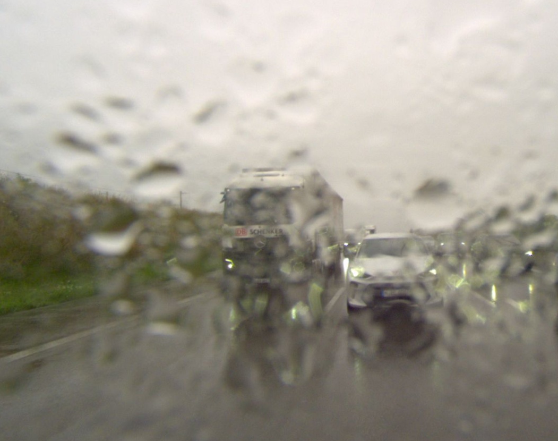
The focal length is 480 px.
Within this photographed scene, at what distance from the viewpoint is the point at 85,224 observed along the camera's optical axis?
24.7 metres

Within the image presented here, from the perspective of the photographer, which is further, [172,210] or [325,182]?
[172,210]

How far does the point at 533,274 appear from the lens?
53.5 feet

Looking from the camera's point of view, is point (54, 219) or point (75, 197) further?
point (75, 197)

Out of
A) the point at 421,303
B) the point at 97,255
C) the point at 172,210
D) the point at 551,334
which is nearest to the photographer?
the point at 551,334

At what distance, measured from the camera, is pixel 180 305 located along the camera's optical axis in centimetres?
1308

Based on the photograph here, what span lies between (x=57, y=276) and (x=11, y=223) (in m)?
2.95

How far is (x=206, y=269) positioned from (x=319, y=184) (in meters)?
9.44

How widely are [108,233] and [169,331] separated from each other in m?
17.0

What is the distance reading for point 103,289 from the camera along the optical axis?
56.7 feet

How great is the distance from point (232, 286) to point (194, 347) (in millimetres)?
6889

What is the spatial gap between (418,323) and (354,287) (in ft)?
4.54

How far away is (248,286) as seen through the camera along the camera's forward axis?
49.0ft

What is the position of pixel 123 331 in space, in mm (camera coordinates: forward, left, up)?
(9721, 2689, -2075)

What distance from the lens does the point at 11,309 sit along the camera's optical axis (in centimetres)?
1327

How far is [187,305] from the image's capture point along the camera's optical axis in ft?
43.4

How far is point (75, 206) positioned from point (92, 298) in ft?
45.6

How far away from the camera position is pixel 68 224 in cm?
2433

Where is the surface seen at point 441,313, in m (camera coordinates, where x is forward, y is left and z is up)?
(9.33, -3.38, -1.90)

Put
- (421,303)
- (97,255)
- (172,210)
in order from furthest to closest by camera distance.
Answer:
(172,210) > (97,255) > (421,303)

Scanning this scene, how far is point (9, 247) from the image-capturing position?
64.1 feet

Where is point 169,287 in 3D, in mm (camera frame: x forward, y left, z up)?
(20927, 4081, -2720)
